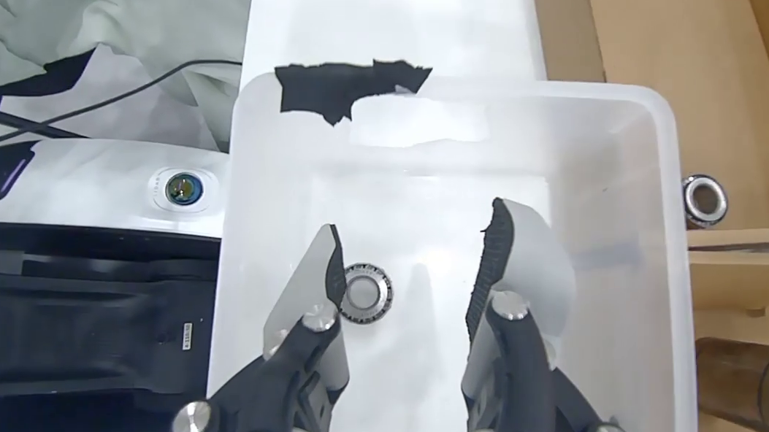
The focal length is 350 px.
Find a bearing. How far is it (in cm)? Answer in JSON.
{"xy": [364, 292], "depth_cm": 22.1}
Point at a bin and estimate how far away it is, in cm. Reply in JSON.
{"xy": [667, 148], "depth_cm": 15.0}
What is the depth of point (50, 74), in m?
0.435
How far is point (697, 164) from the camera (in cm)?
24.6
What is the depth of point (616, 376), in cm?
17.3
